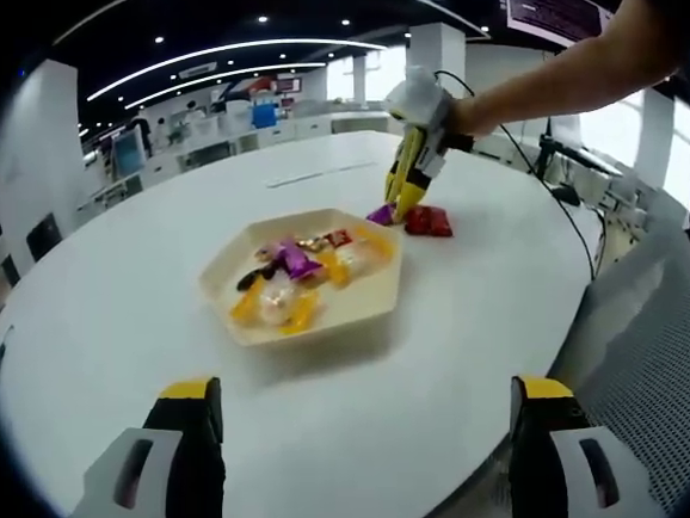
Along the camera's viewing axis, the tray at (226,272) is 10.3 in out.
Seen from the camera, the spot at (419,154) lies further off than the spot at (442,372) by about 5.8 in.
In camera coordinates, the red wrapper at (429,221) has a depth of 13.6 in.
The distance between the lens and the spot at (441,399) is 5.9 in.
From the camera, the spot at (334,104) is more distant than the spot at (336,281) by 159.9 in.
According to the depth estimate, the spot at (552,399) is 2.3 in from the camera.
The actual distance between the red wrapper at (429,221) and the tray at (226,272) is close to 10.9 in.
